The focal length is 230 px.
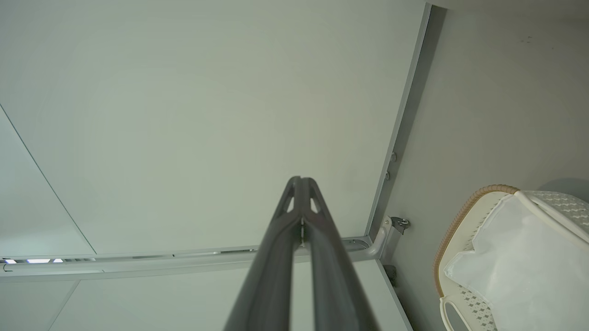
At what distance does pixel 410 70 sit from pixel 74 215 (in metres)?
1.292

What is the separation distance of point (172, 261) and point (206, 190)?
387 millimetres

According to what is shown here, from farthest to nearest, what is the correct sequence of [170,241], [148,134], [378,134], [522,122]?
[170,241] → [378,134] → [148,134] → [522,122]

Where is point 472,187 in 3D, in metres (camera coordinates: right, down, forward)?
(0.457, 0.014, 0.571)

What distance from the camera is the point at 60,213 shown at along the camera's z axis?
0.789m

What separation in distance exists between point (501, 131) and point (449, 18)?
373 millimetres

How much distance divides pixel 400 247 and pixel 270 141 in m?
0.683

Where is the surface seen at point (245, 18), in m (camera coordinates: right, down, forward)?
(-0.127, -0.422, 0.570)

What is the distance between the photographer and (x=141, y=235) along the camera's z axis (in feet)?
3.017

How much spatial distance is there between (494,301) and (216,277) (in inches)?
34.37

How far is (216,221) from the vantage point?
928mm

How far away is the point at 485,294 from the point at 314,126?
0.622 m

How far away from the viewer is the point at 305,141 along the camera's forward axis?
0.781 meters

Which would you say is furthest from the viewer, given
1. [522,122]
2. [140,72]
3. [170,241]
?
[170,241]

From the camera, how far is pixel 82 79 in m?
0.579

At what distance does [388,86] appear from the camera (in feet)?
2.298

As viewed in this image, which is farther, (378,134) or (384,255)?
(384,255)

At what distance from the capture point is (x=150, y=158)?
2.417 ft

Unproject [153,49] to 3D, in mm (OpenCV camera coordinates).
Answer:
(-372, -346, 574)

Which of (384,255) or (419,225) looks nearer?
(419,225)

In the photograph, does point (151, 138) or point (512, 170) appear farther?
point (151, 138)

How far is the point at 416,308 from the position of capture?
82.5cm

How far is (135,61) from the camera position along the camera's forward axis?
1.902 ft
